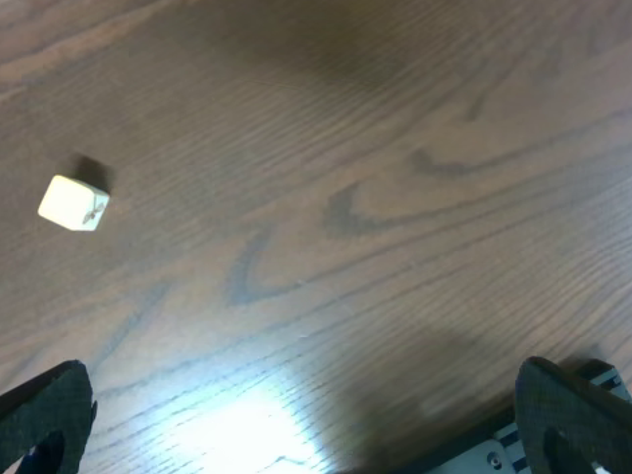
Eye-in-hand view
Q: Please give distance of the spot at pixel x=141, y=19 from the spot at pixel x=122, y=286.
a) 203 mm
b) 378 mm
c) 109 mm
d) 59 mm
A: a) 203 mm
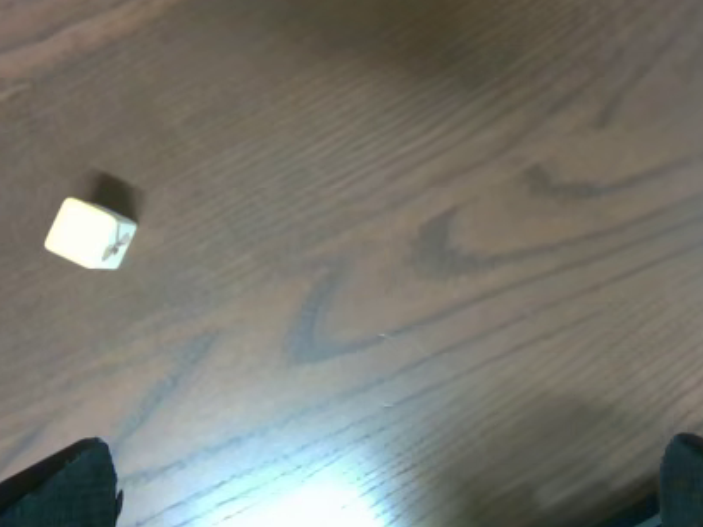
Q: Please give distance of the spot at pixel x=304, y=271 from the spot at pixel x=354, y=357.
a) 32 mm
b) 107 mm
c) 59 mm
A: c) 59 mm
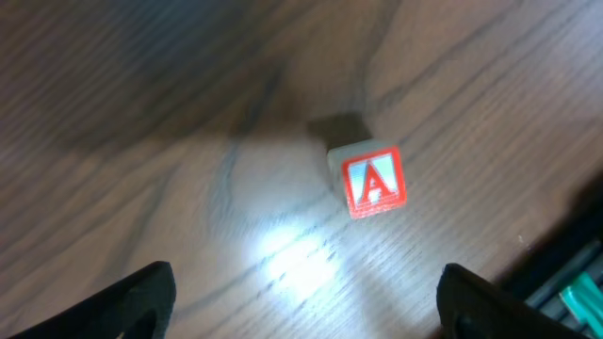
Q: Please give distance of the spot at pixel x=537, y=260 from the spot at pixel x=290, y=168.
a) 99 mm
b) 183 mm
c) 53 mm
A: b) 183 mm
